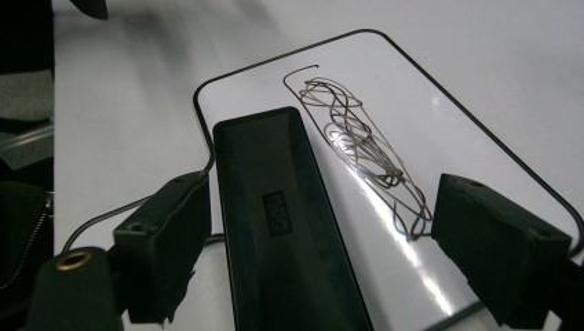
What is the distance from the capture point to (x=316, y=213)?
132 millimetres

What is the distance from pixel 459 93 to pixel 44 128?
1.31 meters

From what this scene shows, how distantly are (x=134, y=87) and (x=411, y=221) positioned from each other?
22.4 centimetres

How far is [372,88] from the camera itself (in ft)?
0.69

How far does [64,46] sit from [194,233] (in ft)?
0.99

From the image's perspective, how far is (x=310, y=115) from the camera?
0.666ft

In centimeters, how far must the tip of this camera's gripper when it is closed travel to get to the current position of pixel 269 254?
3.7

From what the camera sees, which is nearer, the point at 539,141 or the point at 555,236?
the point at 555,236

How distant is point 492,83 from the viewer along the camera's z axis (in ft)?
0.69

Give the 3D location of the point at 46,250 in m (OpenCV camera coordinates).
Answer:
(-0.188, 0.065, 0.228)

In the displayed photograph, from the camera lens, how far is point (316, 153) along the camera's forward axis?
18.5cm

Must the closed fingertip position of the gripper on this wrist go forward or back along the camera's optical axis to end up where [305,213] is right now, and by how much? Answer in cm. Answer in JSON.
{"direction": "forward", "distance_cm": 2.0}

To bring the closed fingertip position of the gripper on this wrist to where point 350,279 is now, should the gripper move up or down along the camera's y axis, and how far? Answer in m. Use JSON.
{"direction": "down", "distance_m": 0.037}

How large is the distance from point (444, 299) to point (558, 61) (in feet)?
0.67

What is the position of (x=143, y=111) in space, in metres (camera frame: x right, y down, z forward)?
(-0.110, -0.040, 0.222)

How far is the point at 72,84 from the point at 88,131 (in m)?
0.06

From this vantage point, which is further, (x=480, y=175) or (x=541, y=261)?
(x=480, y=175)

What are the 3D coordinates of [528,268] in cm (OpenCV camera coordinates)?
(5.0, 2.2, 6.3)

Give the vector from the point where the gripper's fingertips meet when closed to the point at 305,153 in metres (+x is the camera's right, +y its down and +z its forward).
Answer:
(-0.002, -0.012, 0.038)

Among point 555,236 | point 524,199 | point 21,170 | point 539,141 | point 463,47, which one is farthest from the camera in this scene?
point 21,170

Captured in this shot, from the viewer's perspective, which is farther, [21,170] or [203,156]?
[21,170]

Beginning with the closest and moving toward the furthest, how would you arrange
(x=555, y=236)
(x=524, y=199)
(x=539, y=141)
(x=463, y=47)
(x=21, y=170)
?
(x=555, y=236) < (x=524, y=199) < (x=539, y=141) < (x=463, y=47) < (x=21, y=170)

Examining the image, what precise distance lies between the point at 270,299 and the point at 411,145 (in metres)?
0.12

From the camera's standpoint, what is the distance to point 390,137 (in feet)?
0.61

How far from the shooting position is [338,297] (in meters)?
0.11

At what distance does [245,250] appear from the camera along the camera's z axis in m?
0.12

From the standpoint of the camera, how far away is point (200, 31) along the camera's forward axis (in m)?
0.27
